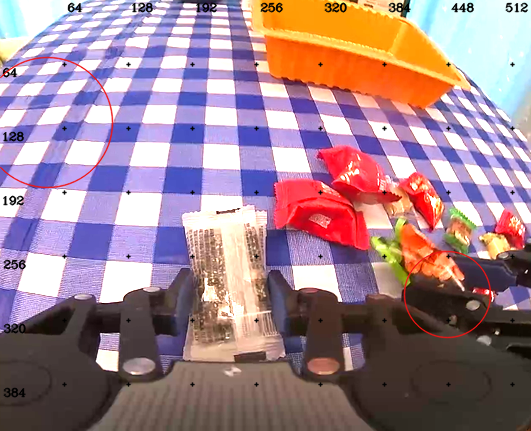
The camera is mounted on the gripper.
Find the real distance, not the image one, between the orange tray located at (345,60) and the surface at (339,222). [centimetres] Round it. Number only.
20
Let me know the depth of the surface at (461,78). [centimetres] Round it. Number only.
31
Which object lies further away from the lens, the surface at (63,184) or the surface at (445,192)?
surface at (445,192)
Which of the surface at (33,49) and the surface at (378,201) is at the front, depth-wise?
surface at (378,201)
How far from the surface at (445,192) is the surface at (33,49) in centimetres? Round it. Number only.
56
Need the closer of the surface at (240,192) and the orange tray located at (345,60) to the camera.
surface at (240,192)
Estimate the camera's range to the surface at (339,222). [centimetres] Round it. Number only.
20
